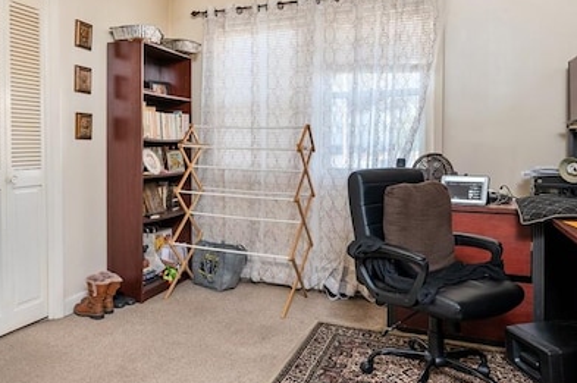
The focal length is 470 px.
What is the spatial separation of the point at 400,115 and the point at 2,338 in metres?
2.96

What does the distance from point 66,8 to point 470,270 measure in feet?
9.50

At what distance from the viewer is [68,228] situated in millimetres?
3043

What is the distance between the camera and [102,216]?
11.0ft

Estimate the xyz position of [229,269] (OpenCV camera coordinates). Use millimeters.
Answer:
(-479, 609, 3733)

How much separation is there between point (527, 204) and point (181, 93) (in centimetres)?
270

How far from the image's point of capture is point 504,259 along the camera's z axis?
286cm

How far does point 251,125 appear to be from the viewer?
378cm

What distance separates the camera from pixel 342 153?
360cm

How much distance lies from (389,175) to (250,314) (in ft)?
4.51

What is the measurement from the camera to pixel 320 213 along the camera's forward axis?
370cm

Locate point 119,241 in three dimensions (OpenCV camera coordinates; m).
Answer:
(-1.26, 0.37, 3.37)

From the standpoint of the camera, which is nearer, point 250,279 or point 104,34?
point 104,34

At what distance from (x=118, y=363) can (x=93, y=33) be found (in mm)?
2216

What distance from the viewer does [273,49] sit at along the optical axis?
145 inches

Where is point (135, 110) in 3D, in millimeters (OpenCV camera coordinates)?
(-1109, -586, 3235)

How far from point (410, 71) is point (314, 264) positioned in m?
1.61

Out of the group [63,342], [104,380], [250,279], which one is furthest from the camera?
[250,279]

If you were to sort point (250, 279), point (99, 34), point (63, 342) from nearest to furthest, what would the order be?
point (63, 342) < point (99, 34) < point (250, 279)

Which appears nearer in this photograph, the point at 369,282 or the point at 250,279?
the point at 369,282

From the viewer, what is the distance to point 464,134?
3422mm

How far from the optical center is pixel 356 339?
2886 millimetres

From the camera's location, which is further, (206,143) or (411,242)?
(206,143)
